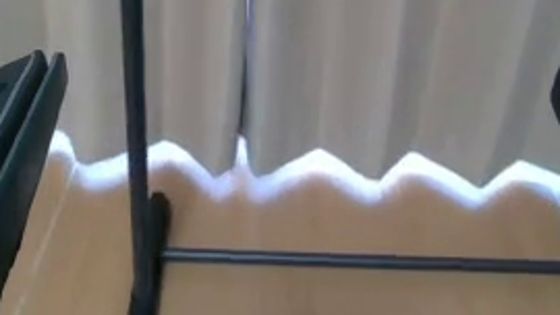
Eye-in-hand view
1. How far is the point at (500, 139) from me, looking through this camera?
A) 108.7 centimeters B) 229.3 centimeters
A)
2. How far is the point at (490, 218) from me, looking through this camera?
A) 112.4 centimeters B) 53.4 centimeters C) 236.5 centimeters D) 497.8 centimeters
A)
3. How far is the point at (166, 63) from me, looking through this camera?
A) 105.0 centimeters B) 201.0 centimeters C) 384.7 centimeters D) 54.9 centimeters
A)
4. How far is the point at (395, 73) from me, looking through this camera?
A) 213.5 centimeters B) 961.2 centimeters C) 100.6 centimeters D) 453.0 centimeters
C)
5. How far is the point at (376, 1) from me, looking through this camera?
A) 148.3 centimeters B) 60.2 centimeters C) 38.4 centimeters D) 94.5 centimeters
D)
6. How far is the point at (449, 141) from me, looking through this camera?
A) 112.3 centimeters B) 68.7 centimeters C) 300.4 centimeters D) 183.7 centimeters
A)
